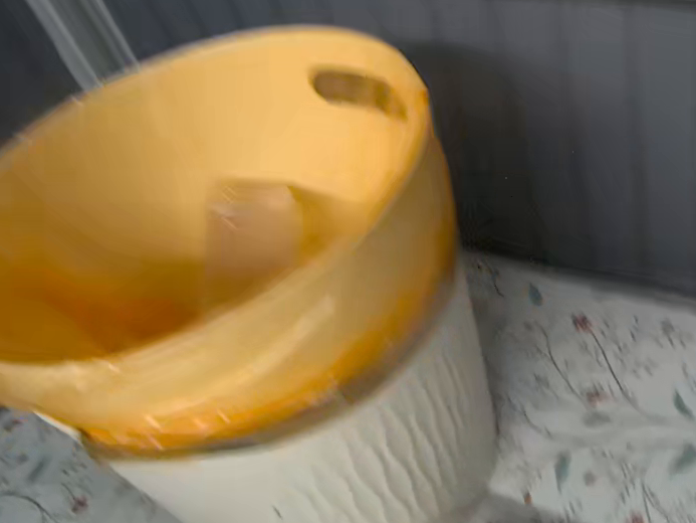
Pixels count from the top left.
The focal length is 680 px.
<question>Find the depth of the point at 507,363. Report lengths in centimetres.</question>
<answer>60.3cm, roughly.</answer>
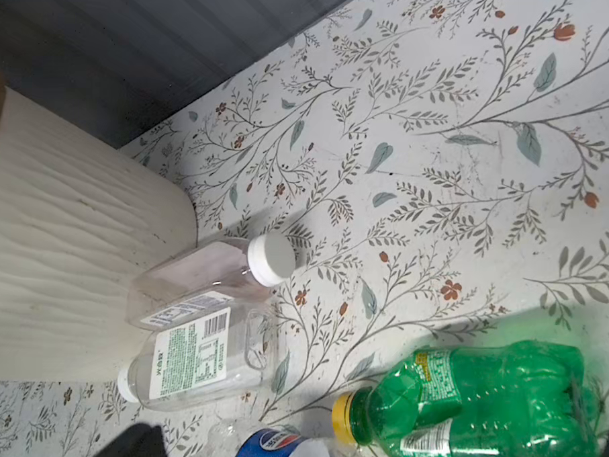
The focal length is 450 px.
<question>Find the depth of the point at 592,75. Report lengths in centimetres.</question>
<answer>28.0cm, roughly.</answer>
